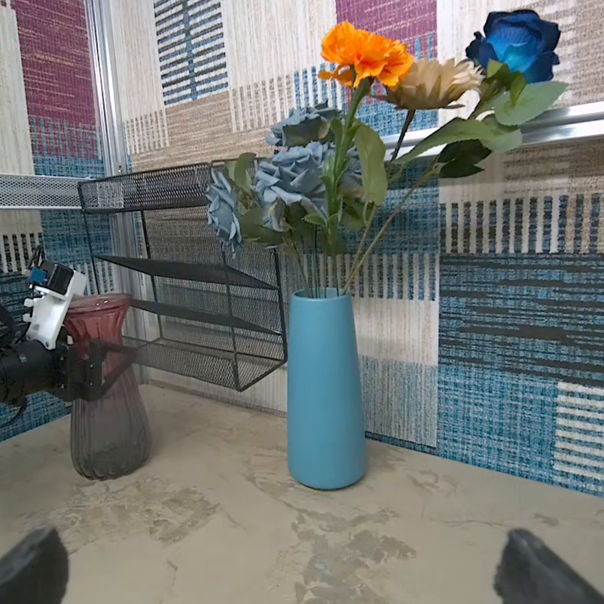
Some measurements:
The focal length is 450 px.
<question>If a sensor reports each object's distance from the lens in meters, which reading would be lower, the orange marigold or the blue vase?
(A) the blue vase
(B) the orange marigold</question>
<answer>(B)</answer>
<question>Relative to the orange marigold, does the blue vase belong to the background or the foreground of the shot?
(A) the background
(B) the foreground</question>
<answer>(A)</answer>
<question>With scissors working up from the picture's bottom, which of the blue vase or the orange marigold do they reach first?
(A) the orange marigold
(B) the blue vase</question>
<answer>(B)</answer>
